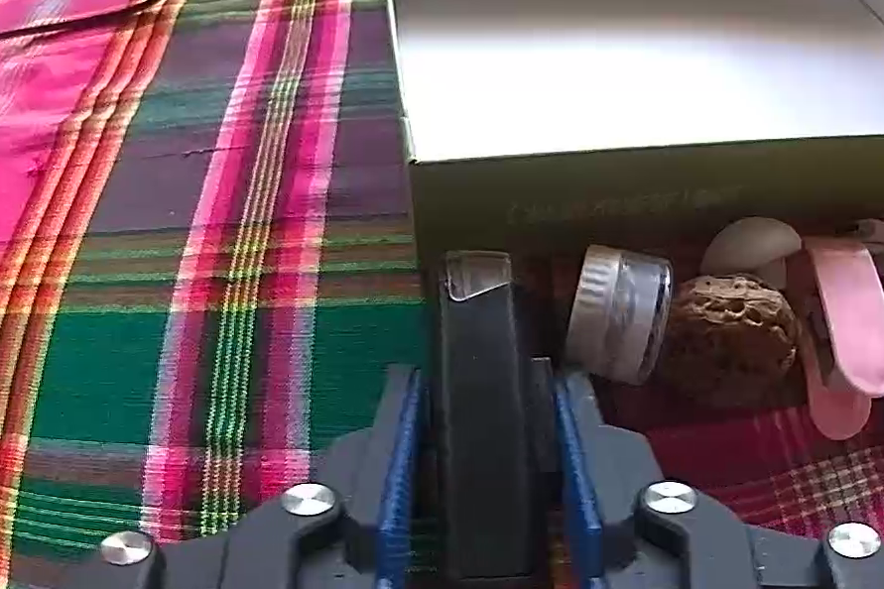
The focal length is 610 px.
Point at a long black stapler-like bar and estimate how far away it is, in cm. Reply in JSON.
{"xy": [480, 396], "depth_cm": 10.5}
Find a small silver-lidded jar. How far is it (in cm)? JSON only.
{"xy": [619, 311], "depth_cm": 11.6}
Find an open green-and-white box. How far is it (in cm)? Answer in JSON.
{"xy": [684, 49], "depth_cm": 21.4}
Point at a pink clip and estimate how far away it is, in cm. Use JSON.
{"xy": [852, 336], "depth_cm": 11.5}
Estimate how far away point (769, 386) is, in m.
0.120
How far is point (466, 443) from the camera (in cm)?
10.1
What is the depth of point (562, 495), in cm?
10.2
